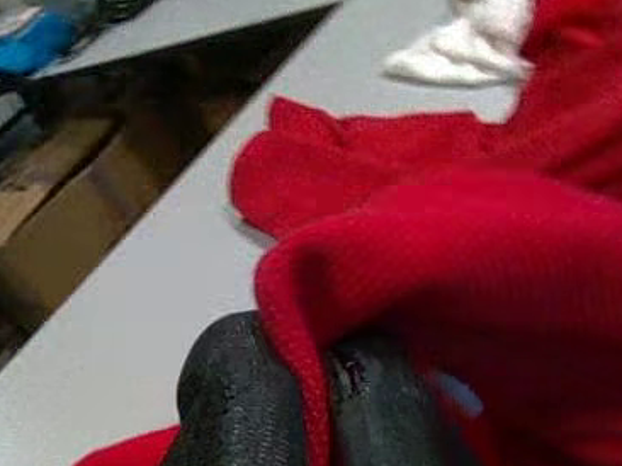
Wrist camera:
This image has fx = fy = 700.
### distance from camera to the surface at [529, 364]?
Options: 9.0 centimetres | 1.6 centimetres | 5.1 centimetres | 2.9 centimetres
9.0 centimetres

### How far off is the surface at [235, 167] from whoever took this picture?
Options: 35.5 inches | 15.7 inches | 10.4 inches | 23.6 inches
23.6 inches

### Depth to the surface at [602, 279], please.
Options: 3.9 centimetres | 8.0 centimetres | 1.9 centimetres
8.0 centimetres

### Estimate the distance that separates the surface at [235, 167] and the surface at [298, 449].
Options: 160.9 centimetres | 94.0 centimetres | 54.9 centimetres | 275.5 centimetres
54.9 centimetres

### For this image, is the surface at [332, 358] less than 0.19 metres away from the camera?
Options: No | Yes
Yes

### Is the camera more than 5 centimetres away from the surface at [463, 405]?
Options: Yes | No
Yes

